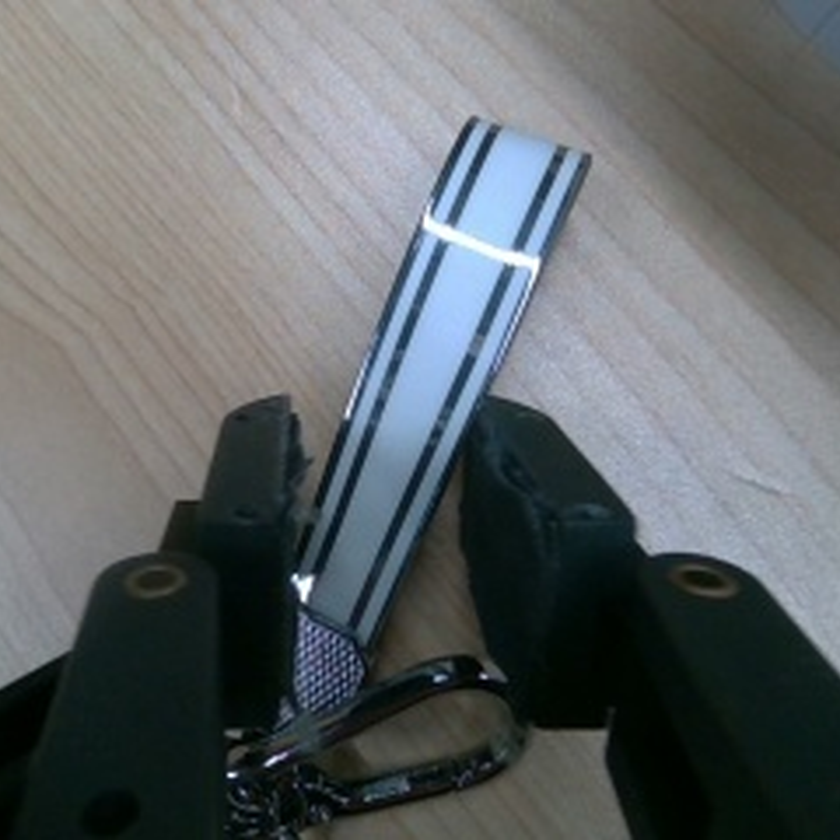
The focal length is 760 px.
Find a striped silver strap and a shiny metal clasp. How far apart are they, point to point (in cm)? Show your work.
Striped silver strap: at (509, 180), depth ≈ 9.7 cm
Shiny metal clasp: at (288, 796), depth ≈ 10.1 cm
Difference across the image ≈ 8.5 cm
Depth difference = 10.1 - 9.7 = 0.4 cm
Total distance = √(difference across the image² + depth difference²) = √(8.5² + 0.4²) = 8.5 cm
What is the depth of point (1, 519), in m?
0.12
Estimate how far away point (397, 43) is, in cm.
12.2
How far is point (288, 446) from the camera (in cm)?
9.1
